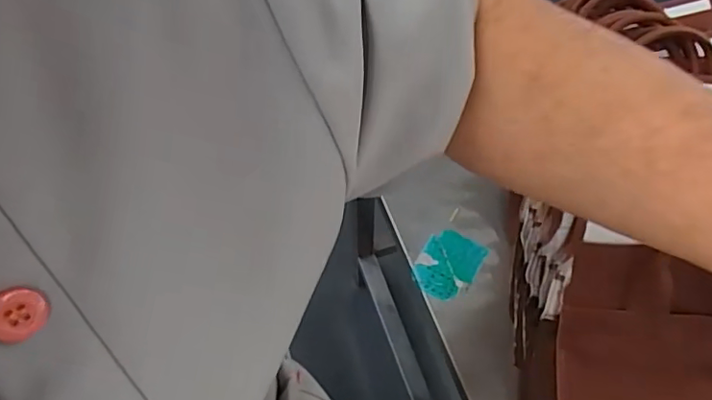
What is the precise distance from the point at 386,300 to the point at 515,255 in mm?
433

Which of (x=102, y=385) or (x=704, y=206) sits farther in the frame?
(x=704, y=206)

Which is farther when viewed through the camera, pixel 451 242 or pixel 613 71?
pixel 451 242

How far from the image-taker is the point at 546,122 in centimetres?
23.5

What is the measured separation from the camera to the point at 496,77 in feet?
0.789

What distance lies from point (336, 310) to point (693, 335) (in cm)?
70.3

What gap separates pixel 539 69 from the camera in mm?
233

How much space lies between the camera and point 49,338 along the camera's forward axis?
6.08 inches

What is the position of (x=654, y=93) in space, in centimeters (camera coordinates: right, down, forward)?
(12.0, -4.3, 22.0)

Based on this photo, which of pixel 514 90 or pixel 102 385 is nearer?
pixel 102 385

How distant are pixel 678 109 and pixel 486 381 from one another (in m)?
0.394

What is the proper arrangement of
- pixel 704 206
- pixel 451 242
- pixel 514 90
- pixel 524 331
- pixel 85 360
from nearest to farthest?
pixel 85 360 < pixel 704 206 < pixel 514 90 < pixel 524 331 < pixel 451 242

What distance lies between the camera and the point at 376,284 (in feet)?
3.205

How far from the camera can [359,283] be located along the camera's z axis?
1.077 m

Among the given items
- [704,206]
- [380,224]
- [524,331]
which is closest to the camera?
[704,206]

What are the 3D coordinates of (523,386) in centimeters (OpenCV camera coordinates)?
(15.7, 17.5, 51.8)

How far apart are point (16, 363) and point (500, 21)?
21.6 cm

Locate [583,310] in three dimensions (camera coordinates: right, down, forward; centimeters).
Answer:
(20.3, 9.8, 49.1)

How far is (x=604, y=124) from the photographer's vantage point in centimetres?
22.5

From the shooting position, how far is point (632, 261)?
473 millimetres

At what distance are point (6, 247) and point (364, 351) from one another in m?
0.969

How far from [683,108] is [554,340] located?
0.334 meters

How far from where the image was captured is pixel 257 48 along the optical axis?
172mm
